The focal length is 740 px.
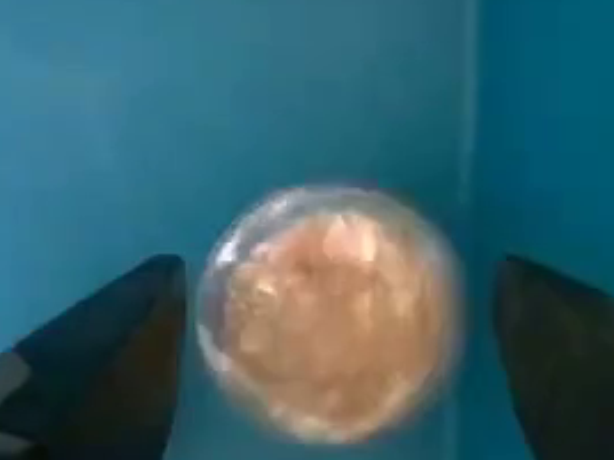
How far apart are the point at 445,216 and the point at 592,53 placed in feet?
0.166

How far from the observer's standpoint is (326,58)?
150 millimetres

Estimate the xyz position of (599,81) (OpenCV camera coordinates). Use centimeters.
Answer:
(4.4, -2.3, 11.3)

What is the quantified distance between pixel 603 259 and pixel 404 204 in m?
0.050

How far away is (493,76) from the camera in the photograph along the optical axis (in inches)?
5.81

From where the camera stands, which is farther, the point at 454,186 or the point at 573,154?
the point at 454,186

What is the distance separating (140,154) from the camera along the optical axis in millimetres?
152

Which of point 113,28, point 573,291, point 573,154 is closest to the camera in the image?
point 573,291

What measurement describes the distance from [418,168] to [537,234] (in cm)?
3.2

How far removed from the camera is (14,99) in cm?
15.0

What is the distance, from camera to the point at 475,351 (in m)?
0.156

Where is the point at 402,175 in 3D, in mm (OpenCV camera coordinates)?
(19, -12, 154)

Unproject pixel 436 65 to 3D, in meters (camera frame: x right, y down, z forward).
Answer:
(0.027, -0.034, 0.152)

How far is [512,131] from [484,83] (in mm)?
15

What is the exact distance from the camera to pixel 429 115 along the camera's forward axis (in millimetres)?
153

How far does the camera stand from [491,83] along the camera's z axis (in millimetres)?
149

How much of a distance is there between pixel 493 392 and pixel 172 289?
8.1cm

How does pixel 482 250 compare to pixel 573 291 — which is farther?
pixel 482 250

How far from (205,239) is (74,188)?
2.9 centimetres

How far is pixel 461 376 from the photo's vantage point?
160mm

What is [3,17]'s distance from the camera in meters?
0.148

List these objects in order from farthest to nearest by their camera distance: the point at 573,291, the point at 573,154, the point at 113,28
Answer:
the point at 113,28, the point at 573,154, the point at 573,291

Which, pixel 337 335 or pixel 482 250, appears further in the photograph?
pixel 482 250
